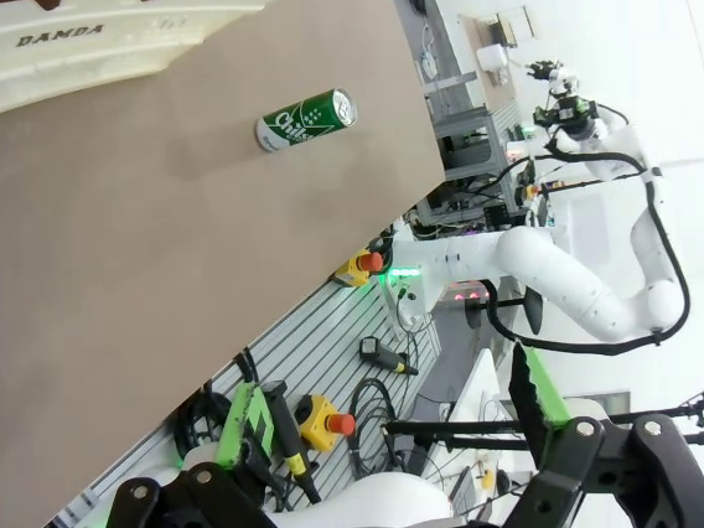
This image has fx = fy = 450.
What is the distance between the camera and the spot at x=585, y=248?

267.8 centimeters.

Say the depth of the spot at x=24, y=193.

32.2 centimeters.

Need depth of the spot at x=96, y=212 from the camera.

38.6 centimeters.

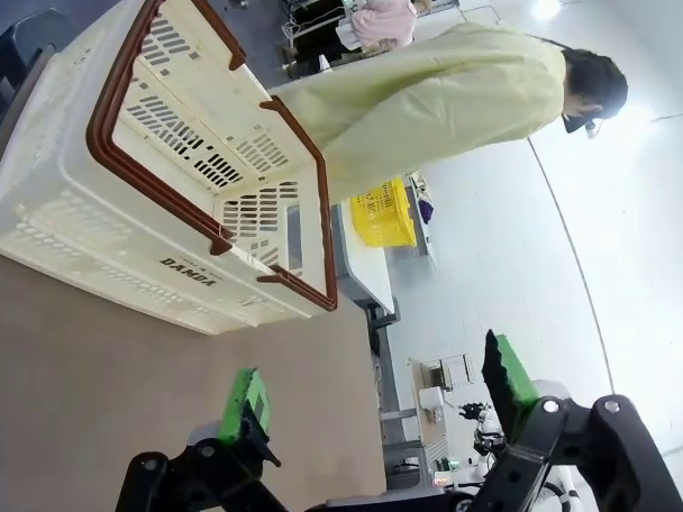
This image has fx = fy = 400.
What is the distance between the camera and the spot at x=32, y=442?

26.3 centimeters.

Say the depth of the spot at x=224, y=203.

67.3 centimeters.

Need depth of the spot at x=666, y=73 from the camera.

402.1 centimeters.

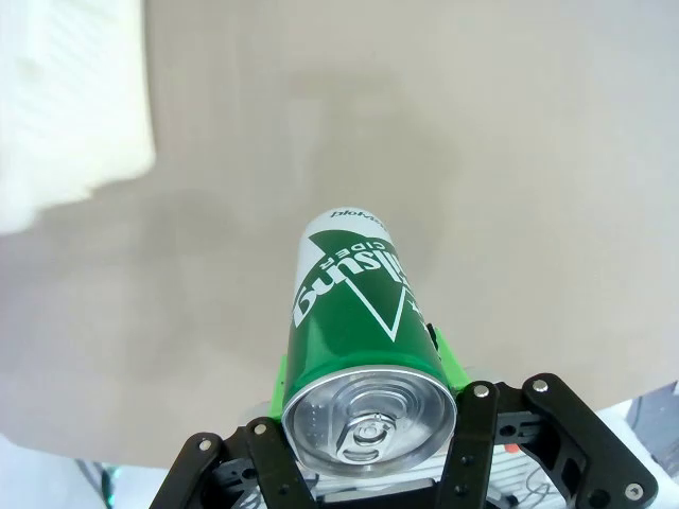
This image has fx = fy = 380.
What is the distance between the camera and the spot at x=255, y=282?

31.9 centimeters.

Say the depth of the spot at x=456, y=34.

25.4 centimeters.

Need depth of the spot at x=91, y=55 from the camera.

23.1 centimeters.

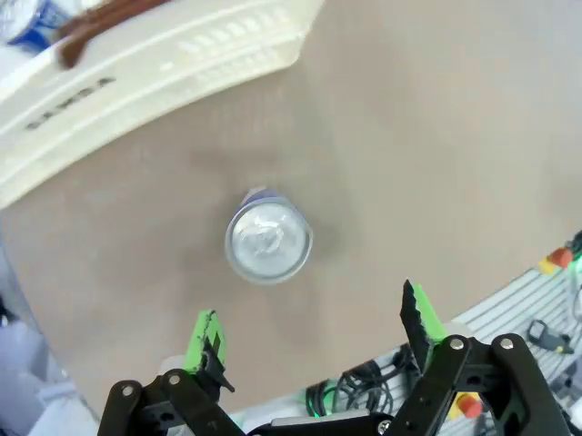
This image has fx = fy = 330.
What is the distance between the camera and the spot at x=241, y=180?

32.1 centimeters.

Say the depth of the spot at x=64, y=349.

31.5 centimeters.

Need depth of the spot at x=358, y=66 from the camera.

32.1 centimeters.

